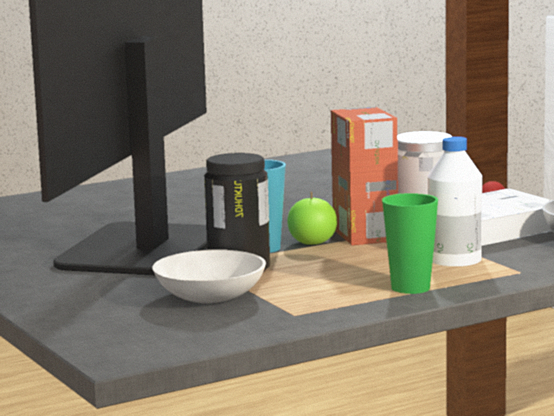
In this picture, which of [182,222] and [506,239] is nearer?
[506,239]

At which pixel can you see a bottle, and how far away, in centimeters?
[456, 205], 187.7 centimeters

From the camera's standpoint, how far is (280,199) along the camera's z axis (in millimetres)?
1974

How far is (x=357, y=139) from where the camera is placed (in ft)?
6.47

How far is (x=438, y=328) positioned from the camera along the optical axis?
1736 mm

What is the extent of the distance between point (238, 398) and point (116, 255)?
6.742 feet

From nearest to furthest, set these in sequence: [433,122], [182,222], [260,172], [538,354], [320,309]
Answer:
[320,309]
[260,172]
[182,222]
[538,354]
[433,122]

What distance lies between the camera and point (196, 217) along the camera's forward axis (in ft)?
7.16

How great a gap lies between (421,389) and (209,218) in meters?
2.21

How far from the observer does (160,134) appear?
1.98 metres

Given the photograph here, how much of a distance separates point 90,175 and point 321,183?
616mm

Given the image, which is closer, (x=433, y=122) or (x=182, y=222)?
(x=182, y=222)

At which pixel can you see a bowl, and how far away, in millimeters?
(209, 269), 1849 millimeters

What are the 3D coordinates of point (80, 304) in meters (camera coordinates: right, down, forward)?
(-0.230, 0.113, 1.784)

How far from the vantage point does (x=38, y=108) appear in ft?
5.55

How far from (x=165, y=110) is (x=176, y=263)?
0.31 m

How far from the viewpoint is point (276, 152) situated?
15.330ft

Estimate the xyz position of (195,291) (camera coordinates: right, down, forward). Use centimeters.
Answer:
(-9.4, 9.6, 174.0)

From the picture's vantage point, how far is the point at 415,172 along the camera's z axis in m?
2.12
